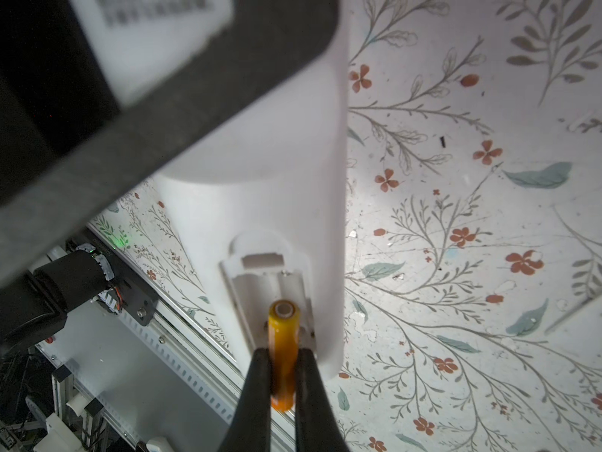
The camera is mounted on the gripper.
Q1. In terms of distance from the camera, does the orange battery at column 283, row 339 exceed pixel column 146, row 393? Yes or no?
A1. no

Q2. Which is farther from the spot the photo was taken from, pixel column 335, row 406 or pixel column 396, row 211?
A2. pixel column 335, row 406

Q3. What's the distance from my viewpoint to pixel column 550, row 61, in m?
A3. about 0.129 metres

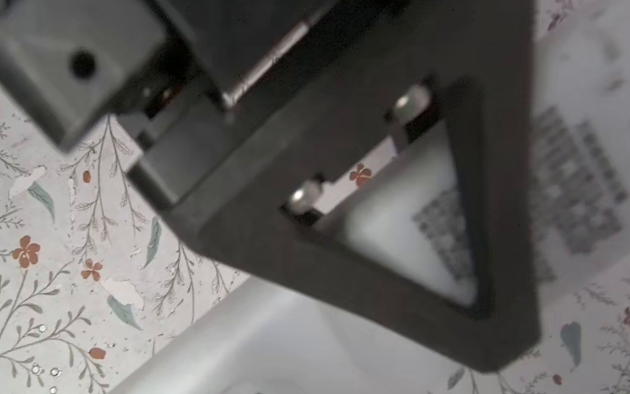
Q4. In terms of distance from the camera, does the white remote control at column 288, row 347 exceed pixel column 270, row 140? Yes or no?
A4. yes

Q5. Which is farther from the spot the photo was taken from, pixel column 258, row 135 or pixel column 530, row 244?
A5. pixel column 530, row 244

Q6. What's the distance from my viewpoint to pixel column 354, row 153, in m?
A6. about 0.073 metres

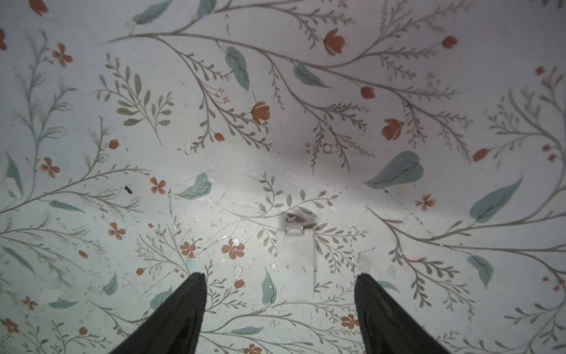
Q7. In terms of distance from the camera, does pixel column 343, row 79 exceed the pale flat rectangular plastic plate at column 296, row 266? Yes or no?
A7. no

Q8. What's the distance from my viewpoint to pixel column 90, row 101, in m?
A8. about 0.129 metres

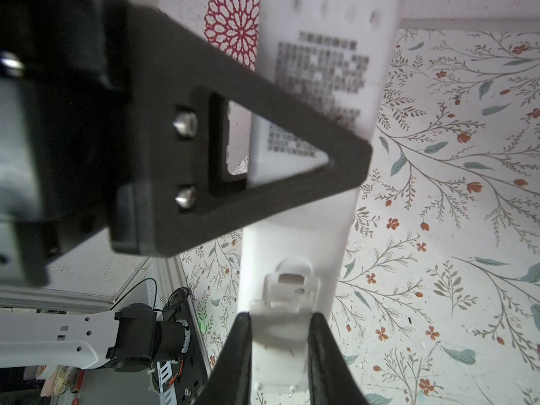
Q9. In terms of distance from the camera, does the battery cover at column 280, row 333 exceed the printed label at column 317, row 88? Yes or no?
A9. yes

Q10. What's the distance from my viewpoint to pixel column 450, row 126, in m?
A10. about 0.320 metres

